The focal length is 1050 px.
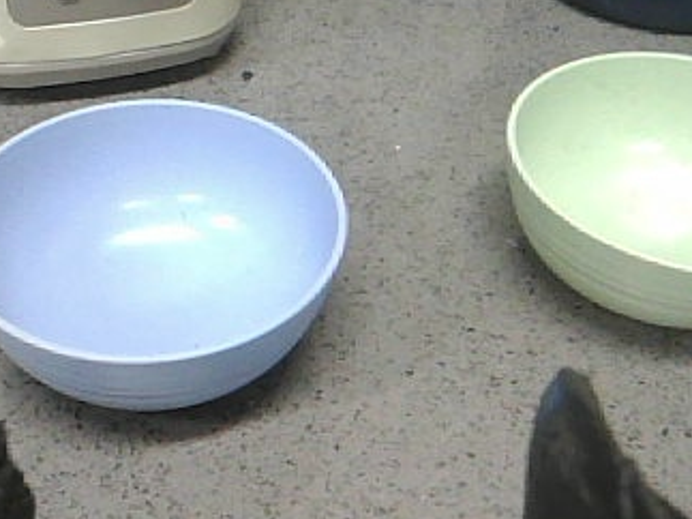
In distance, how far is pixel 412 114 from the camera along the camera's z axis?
50.0 cm

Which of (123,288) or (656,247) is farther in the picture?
(656,247)

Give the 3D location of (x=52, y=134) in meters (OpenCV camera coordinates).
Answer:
(-0.109, -0.047, 0.387)

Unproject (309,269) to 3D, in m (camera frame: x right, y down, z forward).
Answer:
(-0.013, 0.003, 0.372)

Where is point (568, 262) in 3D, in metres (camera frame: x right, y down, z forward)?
(0.079, 0.001, 0.379)

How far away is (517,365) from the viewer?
388mm

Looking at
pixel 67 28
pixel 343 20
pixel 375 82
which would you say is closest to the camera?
pixel 67 28

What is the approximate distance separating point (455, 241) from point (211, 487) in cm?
15.4

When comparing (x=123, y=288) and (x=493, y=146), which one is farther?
(x=493, y=146)

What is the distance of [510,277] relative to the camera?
0.422m

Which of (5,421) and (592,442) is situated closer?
(592,442)

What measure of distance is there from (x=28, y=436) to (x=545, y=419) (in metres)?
0.274

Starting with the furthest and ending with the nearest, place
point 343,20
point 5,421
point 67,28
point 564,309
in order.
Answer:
1. point 343,20
2. point 67,28
3. point 564,309
4. point 5,421

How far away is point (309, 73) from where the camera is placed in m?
0.521

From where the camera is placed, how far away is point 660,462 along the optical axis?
1.184 ft

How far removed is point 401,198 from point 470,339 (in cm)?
8.4

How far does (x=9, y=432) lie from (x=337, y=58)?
264mm

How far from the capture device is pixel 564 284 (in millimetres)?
421

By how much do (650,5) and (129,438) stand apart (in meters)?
0.363

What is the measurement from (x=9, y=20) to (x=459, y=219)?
21.2 cm

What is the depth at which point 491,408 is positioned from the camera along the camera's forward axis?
0.372m

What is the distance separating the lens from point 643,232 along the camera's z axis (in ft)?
1.444

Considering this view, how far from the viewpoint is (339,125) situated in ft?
1.612
